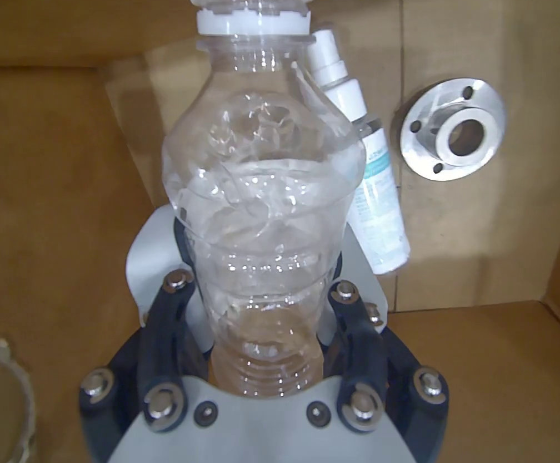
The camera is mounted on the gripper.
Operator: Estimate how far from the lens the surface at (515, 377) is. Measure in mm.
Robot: about 165 mm
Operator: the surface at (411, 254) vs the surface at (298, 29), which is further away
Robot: the surface at (411, 254)
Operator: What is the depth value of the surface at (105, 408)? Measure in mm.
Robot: about 60 mm
